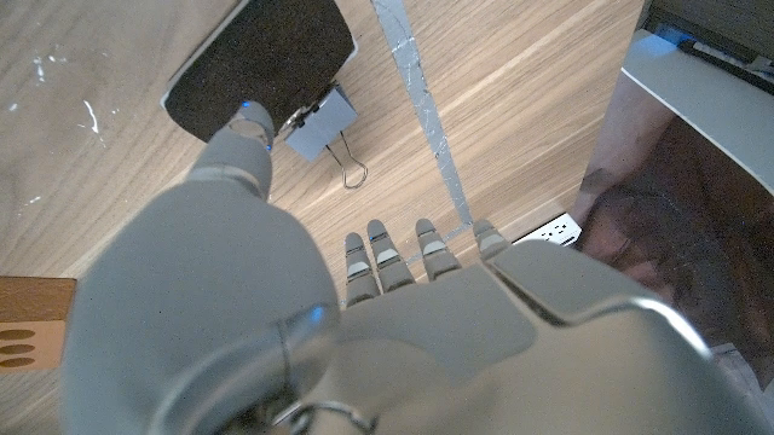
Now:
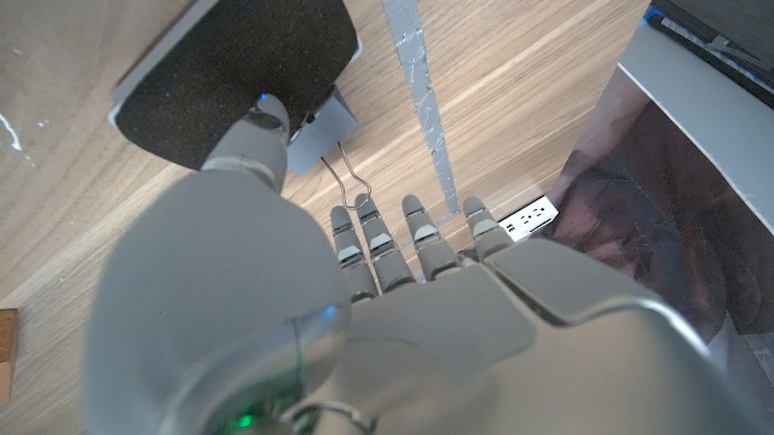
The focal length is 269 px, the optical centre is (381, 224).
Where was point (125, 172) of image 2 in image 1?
[169, 157]
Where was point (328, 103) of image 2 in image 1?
[330, 95]
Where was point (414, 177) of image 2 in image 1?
[421, 180]
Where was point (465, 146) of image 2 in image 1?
[469, 151]
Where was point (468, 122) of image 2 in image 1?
[469, 126]
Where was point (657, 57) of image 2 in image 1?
[692, 80]
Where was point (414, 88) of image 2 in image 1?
[412, 91]
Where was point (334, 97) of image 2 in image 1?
[335, 90]
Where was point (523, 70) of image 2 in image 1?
[517, 76]
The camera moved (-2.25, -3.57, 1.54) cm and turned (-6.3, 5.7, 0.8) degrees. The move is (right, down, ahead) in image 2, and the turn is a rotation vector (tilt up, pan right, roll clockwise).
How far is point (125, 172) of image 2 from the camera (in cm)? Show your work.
Match in image 1: (169, 157)
Lens distortion: small
With the camera's turn undone = (169, 157) rotated by (6.3, -5.7, -0.8) degrees = (111, 120)
Parallax in y = 120 - 172 = -52 px
Pixels from centre = 120 - 224 = -104 px
Depth = (focal length * move down - pixels from centre * move ahead) / parallax = (269 * (-3.57) - (-104) * 1.54) / (-52) = (-960.33 - (-160.16)) / (-52) = -800.17 / (-52) = 15.4 cm
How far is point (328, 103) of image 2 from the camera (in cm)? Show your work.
Match in image 1: (330, 95)
Lens distortion: small, but non-square pixels can throw off triangulation
Depth by eye ≈ 15.0 cm
